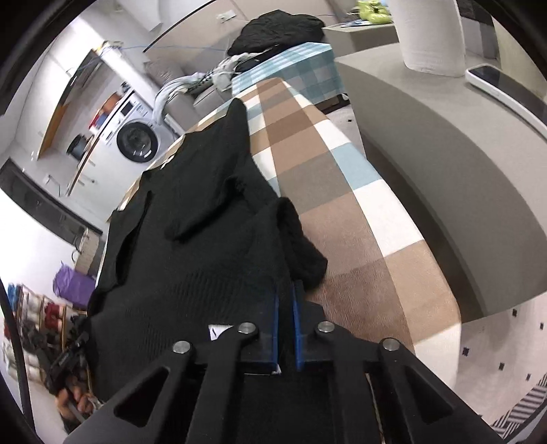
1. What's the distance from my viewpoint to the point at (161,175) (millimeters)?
444 mm.
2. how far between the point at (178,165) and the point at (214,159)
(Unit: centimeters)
15 cm.
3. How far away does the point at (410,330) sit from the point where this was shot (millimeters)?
114 mm.
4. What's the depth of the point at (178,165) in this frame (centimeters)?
41 cm.
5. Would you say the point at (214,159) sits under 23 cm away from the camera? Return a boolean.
False
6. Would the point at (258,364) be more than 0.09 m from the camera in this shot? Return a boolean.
False
